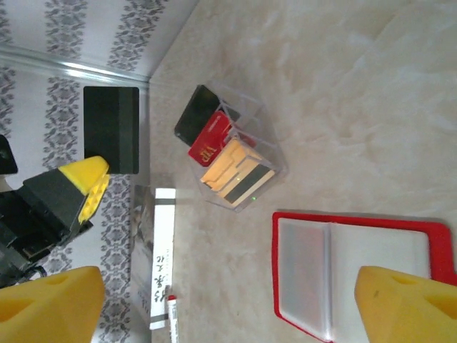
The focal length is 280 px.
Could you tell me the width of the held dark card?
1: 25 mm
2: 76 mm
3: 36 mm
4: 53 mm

4

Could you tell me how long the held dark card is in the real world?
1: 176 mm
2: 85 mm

2

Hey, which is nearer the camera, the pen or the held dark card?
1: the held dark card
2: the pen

1

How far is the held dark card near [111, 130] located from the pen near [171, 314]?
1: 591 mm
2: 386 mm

2

